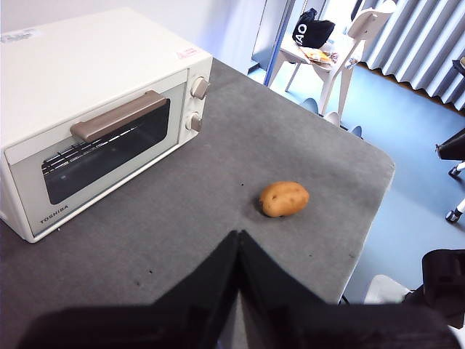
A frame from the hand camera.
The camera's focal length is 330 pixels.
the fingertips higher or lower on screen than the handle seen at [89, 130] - lower
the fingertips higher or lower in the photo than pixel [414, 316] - higher
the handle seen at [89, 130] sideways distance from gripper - left: 0.174 meters
